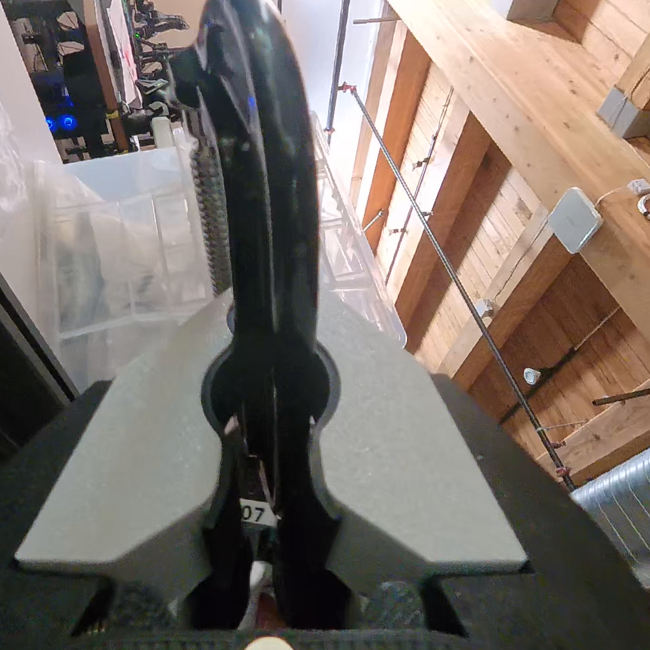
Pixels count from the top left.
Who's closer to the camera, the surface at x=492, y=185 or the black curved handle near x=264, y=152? That would be the black curved handle near x=264, y=152.
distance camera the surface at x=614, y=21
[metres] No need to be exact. I'd say 3.04 m.
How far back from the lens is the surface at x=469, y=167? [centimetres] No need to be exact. It's roughly 442 cm from the lens.
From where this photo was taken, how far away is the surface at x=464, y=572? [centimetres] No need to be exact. About 7 cm.
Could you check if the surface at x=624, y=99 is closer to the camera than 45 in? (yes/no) no
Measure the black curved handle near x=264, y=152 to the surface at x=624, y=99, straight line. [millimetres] Roughly 3188 mm in a straight line.
